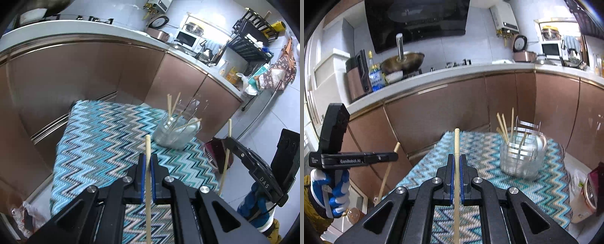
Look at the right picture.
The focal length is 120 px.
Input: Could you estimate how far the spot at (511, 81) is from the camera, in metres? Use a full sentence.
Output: The distance between the lens and the spot at (511, 81) is 0.707 metres.
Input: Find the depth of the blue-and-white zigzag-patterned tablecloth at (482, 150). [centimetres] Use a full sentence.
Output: From where the picture was taken, the blue-and-white zigzag-patterned tablecloth at (482, 150) is about 47.2 centimetres away.
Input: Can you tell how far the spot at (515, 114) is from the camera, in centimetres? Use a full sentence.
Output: The camera sees the spot at (515, 114) at a depth of 84.6 centimetres.
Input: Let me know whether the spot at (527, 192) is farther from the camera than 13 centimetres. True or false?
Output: true
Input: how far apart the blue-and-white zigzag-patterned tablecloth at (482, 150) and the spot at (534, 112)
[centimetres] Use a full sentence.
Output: From the blue-and-white zigzag-patterned tablecloth at (482, 150) to the spot at (534, 112) it is 86.6 centimetres.
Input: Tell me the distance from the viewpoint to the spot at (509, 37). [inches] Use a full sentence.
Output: Seen from the camera, the spot at (509, 37) lies at a depth of 42.2 inches.
